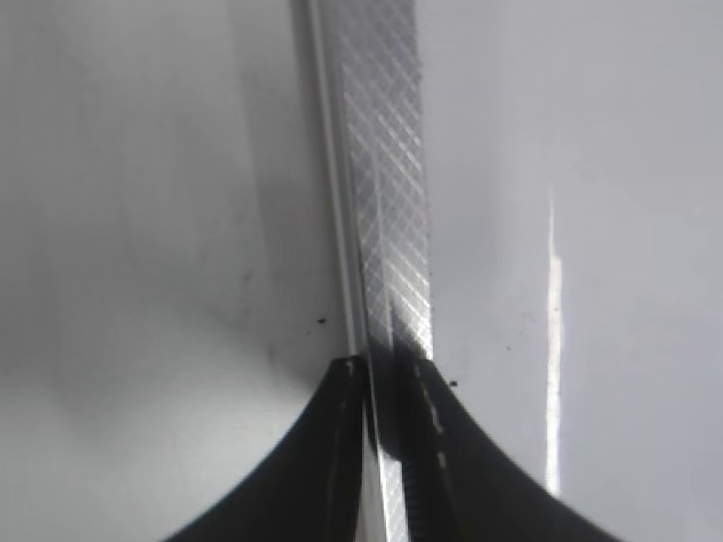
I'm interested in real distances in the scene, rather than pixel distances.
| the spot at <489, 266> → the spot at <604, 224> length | 1.1 inches |
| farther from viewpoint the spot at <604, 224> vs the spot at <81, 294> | the spot at <604, 224> |
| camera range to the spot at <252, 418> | 4.8 inches |
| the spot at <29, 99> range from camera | 3.6 inches |
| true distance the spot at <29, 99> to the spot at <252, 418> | 2.9 inches |
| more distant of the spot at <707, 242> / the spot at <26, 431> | the spot at <707, 242> |
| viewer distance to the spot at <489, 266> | 4.7 inches |
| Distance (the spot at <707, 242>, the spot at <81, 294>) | 5.5 inches |
